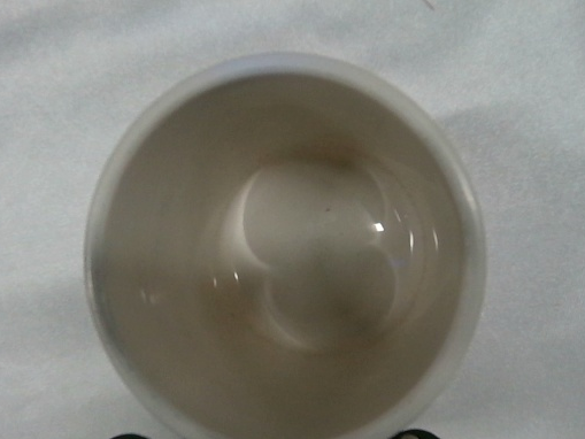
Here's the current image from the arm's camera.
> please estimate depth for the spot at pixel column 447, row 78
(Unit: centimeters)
18.2 cm.
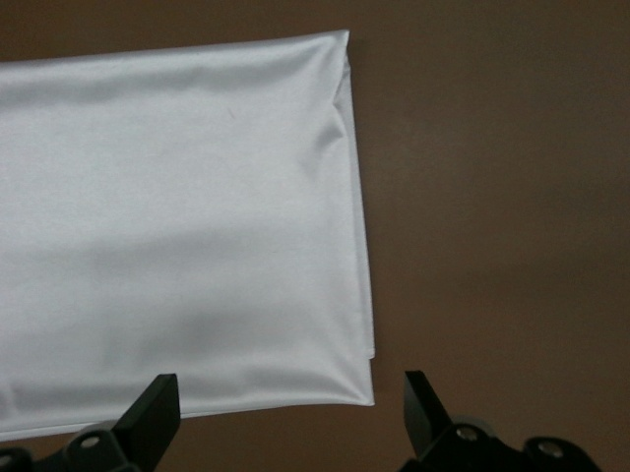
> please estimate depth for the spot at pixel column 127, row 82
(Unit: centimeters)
34.6 cm.
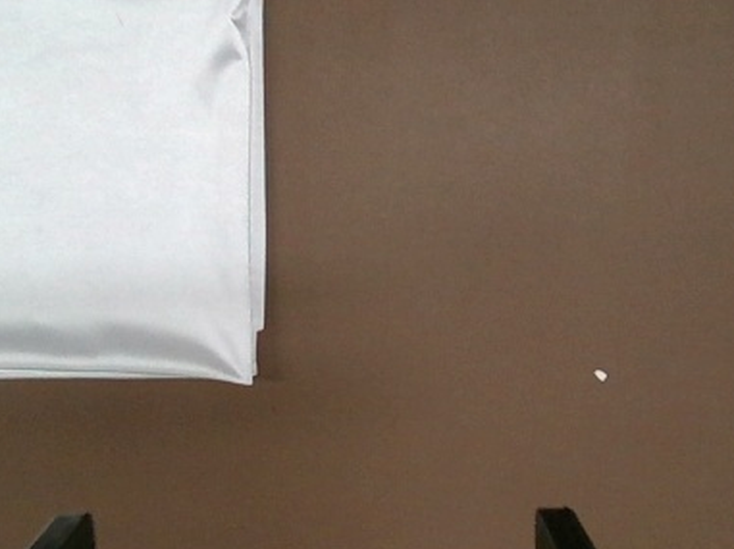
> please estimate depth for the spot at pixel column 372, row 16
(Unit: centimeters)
58.7 cm.
